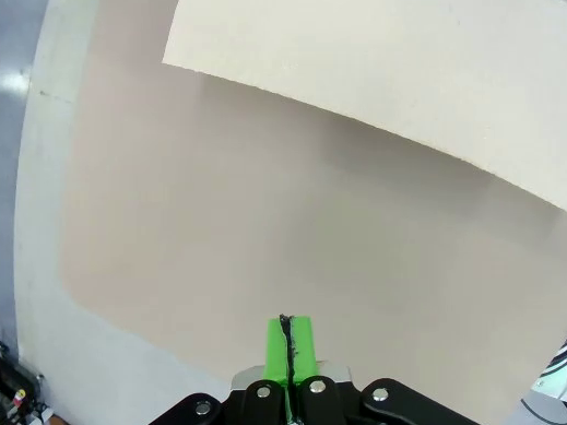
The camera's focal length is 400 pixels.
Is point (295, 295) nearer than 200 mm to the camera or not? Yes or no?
no

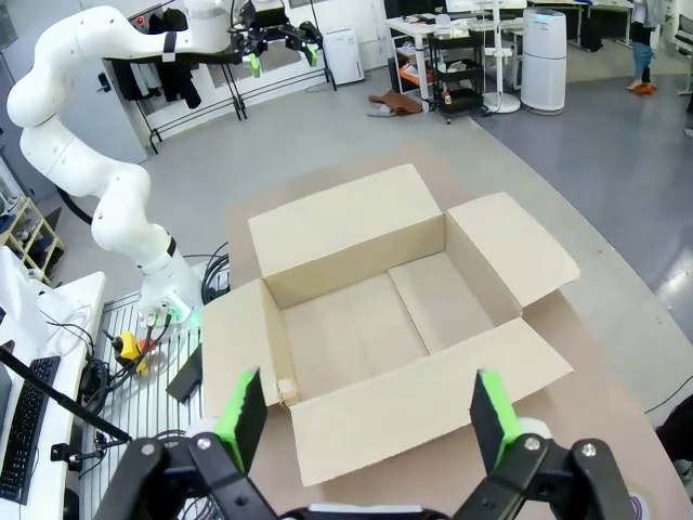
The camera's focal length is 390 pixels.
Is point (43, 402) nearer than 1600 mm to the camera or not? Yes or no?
yes

